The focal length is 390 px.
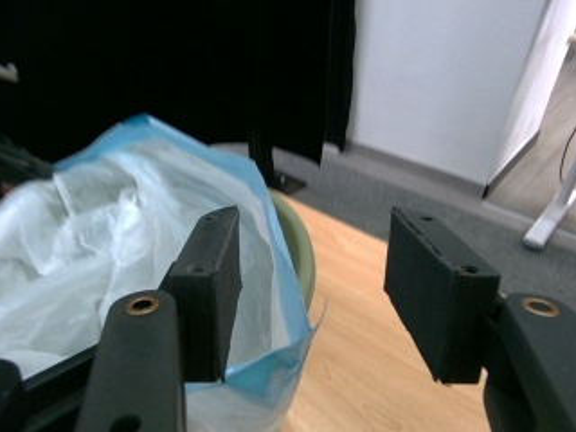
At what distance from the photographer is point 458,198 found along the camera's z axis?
1.76 meters

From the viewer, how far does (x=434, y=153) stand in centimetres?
180.5

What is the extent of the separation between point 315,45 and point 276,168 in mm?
766

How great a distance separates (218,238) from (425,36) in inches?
70.02

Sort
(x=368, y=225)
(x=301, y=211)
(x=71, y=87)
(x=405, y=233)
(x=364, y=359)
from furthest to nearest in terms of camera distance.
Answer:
(x=368, y=225), (x=71, y=87), (x=301, y=211), (x=364, y=359), (x=405, y=233)

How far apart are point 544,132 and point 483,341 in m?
2.70

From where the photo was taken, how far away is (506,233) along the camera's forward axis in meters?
1.56

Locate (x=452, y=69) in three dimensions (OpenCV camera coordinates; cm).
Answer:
(66.9, -59.7, 159.7)

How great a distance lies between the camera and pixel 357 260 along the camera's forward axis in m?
0.51

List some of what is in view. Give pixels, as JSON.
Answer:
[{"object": "green bin", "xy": [296, 247]}]

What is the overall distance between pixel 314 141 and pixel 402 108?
1.719ft

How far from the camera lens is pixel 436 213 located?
1672 millimetres

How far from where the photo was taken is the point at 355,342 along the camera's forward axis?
0.41m

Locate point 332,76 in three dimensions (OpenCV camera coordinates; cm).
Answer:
(21.2, -67.4, 189.1)

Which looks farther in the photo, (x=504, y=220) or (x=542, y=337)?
(x=504, y=220)

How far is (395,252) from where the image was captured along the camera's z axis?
4.07 inches

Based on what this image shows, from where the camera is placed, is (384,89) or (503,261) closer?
(503,261)

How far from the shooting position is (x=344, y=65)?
1.83m
